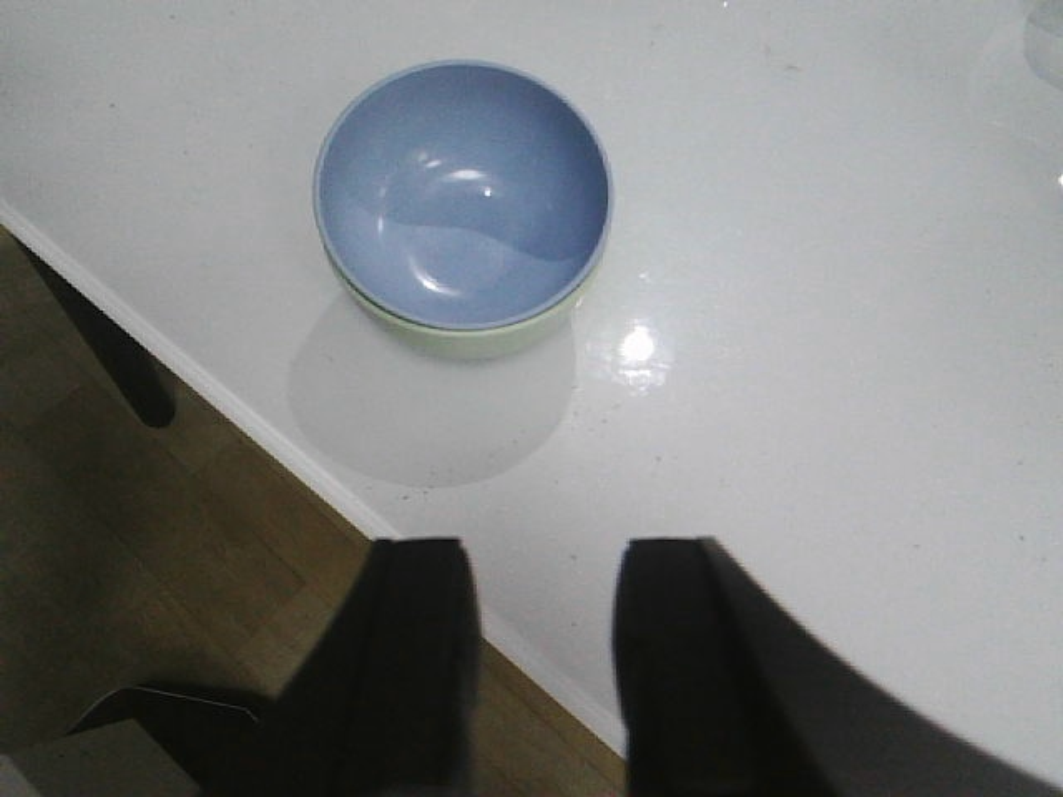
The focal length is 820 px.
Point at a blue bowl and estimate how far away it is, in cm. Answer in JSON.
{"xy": [462, 178], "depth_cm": 42.6}
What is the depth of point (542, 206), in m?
0.417
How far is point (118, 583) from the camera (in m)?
1.105
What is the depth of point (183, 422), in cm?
122.8
